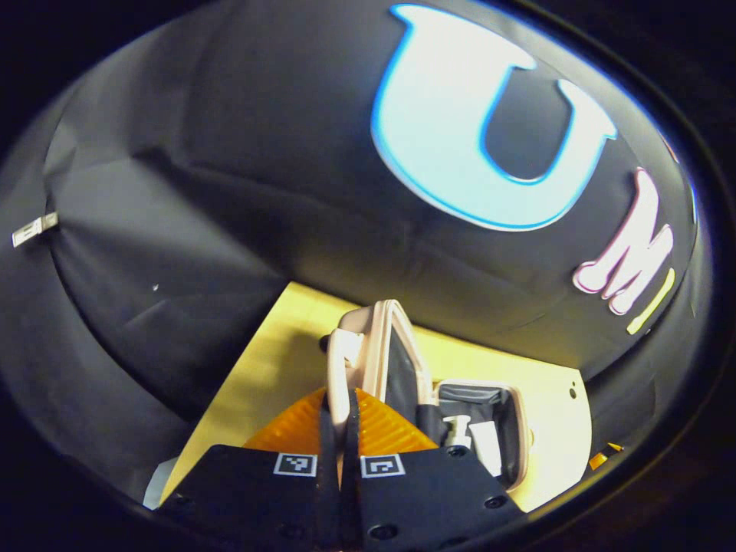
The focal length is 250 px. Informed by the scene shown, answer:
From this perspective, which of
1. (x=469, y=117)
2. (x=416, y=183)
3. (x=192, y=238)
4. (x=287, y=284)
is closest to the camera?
(x=469, y=117)

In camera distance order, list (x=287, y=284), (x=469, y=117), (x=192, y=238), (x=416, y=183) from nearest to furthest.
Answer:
(x=469, y=117) < (x=416, y=183) < (x=192, y=238) < (x=287, y=284)

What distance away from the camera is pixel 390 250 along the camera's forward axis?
0.37 metres

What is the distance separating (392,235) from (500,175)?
17.5 centimetres

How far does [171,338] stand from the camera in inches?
16.42

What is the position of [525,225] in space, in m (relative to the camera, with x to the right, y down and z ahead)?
(0.209, -0.077, 0.274)

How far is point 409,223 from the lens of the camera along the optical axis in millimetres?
321

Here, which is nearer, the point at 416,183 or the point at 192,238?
the point at 416,183

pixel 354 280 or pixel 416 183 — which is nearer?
pixel 416 183

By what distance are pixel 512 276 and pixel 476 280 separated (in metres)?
0.07

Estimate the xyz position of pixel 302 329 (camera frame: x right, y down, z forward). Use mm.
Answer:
(-130, 121, 474)

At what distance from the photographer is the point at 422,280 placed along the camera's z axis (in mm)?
409

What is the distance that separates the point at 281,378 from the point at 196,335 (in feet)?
0.89

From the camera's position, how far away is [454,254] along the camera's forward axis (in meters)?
0.35

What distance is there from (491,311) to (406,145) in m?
0.38

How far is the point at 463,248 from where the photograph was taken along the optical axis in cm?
34.1

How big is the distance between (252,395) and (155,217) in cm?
38.6

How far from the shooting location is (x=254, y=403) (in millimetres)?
318

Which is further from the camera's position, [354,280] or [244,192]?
[354,280]

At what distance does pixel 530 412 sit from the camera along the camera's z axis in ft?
1.54

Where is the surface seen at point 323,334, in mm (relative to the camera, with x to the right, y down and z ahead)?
(-88, 135, 484)

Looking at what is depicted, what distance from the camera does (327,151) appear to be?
252mm

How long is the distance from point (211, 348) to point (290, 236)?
0.38m
